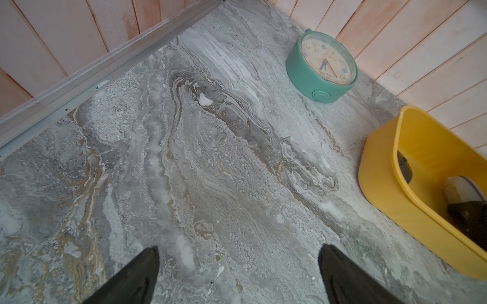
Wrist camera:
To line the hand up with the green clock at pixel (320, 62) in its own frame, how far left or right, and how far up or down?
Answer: 14.1 centimeters to the right, then 8.9 centimeters up.
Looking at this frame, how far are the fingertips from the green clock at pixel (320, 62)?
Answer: Roughly 31.7 centimeters.
